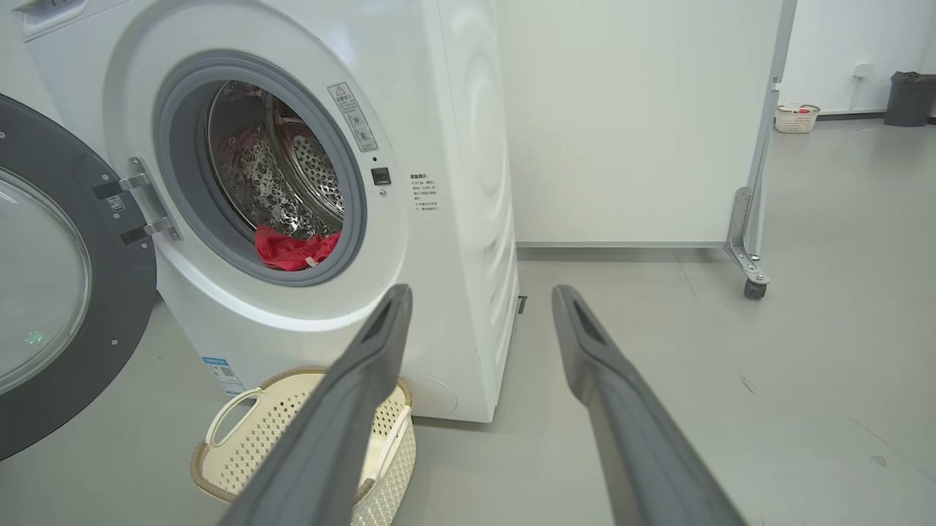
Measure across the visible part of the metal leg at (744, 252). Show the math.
Actual size: about 24.4 cm
Edges: (735, 201), (753, 298)
Size in pixels = sqrt((753 - 735)^2 + (298 - 201)^2) = 99 px
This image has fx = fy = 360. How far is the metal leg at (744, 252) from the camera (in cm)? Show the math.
Depth = focal length * actual size / size in pixels = 360 * 24.4 / 99 = 88.7 cm
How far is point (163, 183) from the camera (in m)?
0.518
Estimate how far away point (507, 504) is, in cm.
51.7
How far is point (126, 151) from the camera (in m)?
0.497
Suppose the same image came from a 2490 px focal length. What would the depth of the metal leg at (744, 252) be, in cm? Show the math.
Depth = focal length * actual size / size in pixels = 2490 * 24.4 / 99 = 613.7 cm
